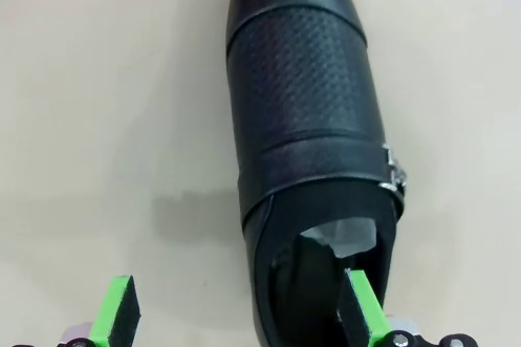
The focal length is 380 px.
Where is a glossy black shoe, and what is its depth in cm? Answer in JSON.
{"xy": [321, 180], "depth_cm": 15.3}
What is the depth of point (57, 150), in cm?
23.6
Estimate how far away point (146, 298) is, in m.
0.26
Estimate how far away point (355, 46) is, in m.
0.19
